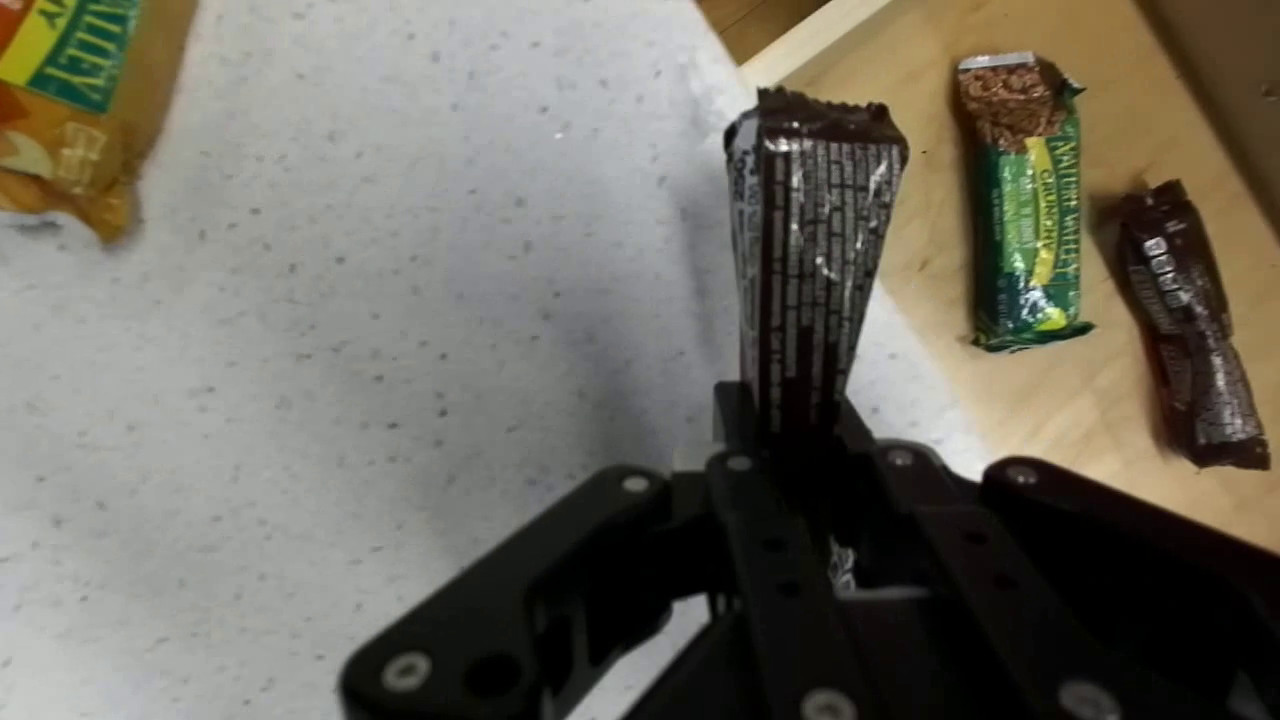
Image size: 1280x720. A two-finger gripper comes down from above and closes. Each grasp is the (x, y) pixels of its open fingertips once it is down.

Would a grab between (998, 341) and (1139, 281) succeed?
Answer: No

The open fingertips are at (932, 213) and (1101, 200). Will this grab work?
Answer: Yes

